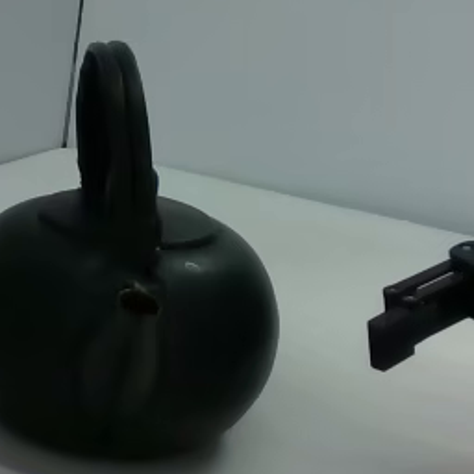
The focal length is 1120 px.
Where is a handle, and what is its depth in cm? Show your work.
Location: (113, 113)
Opposite edges: (102, 42), (128, 259)
Size in pixels = √((128 − 102)² + (259 − 42)²) = 219 px
Real size ≈ 8.2 cm
Depth = focal length × real size ÷ size in pixels = 1120 × 8.2 ÷ 219 = 41.9 cm
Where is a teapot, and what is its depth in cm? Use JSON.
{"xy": [117, 317], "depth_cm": 39.4}
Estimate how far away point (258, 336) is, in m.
0.43
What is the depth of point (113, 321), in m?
0.39
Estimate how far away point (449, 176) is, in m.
0.88
